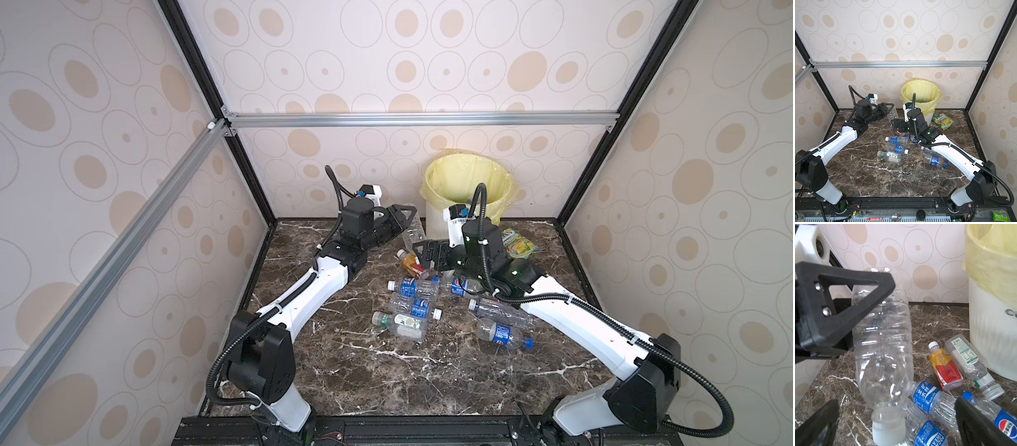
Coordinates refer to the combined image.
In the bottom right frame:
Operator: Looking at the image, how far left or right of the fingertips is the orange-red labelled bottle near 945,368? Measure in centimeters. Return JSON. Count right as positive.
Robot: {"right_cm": 13.0}
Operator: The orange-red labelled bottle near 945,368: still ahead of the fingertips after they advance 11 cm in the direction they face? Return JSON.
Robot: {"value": true}
